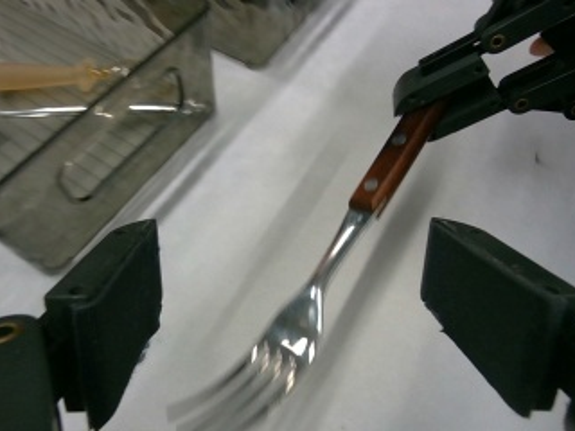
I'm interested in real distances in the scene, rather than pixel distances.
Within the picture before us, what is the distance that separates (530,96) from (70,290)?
18.9 cm

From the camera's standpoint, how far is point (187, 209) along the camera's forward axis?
22.7cm

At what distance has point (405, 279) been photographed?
0.216 metres

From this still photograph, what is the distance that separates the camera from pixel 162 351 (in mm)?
188

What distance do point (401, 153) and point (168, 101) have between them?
0.409ft

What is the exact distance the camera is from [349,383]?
0.618 ft

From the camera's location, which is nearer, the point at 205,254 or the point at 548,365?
the point at 548,365

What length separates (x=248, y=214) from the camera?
22.9cm

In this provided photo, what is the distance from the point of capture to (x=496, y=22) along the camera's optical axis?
0.517 ft

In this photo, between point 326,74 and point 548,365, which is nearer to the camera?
point 548,365

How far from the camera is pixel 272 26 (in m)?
0.266

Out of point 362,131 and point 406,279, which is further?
point 362,131

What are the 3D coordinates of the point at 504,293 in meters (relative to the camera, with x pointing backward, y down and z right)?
(-0.076, 0.015, 0.041)

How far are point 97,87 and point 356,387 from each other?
0.814 feet

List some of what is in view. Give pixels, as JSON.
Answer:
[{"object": "fork", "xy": [331, 270]}]

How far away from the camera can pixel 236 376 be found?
0.609 feet

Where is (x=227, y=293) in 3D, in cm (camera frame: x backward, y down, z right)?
(-20.5, 4.1, -3.2)

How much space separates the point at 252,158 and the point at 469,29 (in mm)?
220
